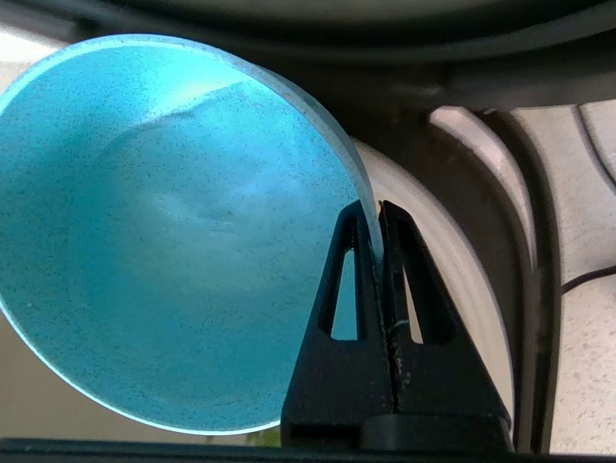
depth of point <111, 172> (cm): 15
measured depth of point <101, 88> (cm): 12
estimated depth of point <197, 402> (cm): 13
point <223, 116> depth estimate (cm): 14
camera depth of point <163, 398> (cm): 13
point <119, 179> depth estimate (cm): 15
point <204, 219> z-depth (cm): 16
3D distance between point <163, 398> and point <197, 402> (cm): 1
